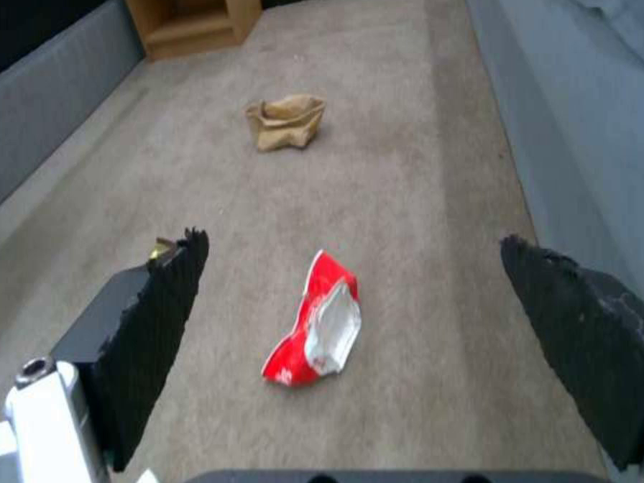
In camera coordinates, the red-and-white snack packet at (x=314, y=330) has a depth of forty-two centimetres.
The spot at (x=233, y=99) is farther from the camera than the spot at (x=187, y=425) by fifty-nine centimetres.
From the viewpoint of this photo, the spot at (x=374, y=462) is thirty-nine centimetres away.
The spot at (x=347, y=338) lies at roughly forty-eight centimetres from the camera.
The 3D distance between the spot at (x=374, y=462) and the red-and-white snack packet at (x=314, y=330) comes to thirteen centimetres.
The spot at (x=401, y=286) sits fifty-three centimetres from the camera.
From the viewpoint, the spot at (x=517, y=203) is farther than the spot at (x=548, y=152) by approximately seventeen centimetres.
